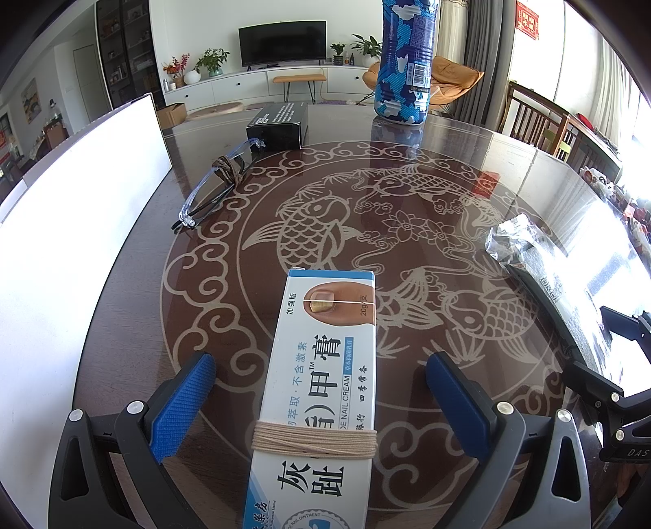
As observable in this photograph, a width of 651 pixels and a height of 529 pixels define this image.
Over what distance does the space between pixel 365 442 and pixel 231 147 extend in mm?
318

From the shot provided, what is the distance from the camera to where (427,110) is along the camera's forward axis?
29.9 centimetres

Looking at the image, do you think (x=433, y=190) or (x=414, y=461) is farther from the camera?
(x=433, y=190)

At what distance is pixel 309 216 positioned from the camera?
0.18 m

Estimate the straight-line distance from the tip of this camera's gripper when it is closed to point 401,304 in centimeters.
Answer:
5.2

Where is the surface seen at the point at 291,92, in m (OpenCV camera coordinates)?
(-0.275, -1.938, 2.006)

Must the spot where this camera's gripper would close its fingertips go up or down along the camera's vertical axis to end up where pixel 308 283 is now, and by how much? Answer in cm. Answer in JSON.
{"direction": "up", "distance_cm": 3.5}

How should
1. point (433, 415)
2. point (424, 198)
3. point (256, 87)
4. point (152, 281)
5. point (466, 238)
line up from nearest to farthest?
point (433, 415)
point (152, 281)
point (466, 238)
point (424, 198)
point (256, 87)

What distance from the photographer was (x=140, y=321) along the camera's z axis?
12.8cm

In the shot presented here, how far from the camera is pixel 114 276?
14.9 cm

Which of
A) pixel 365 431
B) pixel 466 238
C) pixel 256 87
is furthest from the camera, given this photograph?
pixel 256 87

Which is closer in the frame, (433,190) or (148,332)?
(148,332)

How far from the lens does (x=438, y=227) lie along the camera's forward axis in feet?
0.57

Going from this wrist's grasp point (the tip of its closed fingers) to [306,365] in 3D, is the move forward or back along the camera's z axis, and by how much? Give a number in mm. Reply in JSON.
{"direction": "back", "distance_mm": 39}

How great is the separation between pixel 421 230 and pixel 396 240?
0.03m

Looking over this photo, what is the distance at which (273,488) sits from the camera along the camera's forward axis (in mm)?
62

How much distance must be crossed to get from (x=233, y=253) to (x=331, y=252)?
0.07 m

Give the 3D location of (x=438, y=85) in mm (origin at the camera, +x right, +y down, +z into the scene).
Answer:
(919, -1513, 1310)

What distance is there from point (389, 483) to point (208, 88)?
304.5 cm

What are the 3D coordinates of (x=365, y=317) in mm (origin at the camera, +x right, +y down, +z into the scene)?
(19, 15, 102)

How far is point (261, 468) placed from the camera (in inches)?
2.61

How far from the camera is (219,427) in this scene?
0.10 metres

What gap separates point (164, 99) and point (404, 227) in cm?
320.2

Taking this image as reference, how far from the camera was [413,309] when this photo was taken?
0.13 metres

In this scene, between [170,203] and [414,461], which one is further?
[170,203]

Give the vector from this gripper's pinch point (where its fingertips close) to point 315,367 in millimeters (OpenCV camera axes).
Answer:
(-1, -3, -40)

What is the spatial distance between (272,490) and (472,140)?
0.48m
